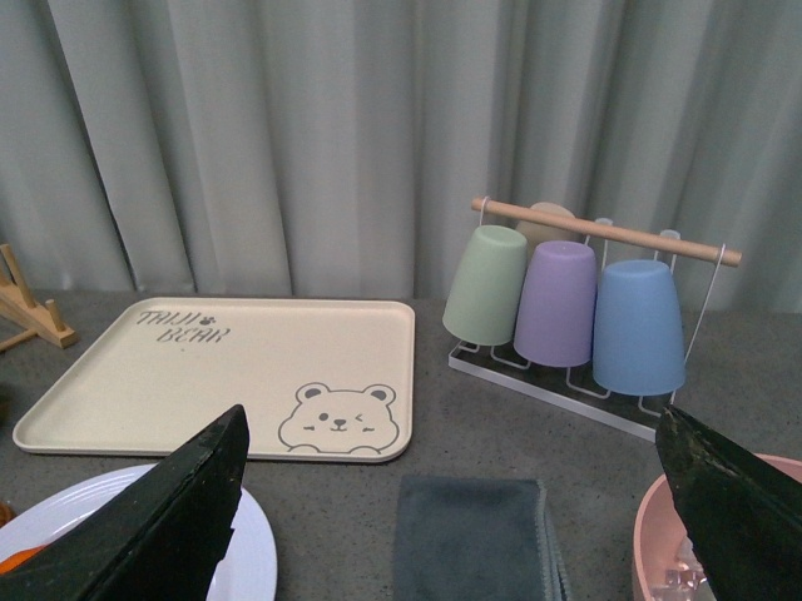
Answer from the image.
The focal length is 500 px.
### does the gripper need to shift right to line up with the plate at 246,575
1. No
2. Yes
1

### how much to nudge the hand left or right for the grey cloth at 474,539
1. left 0.047 m
2. right 0.047 m
2

### Range to the plate at 246,575?
1. 1.515 m
2. 3.195 m
3. 0.719 m
4. 0.341 m
4

### Approach-axis distance from fingertips to the grey cloth, please.
1. 0.164 m
2. 0.352 m
3. 0.759 m
1

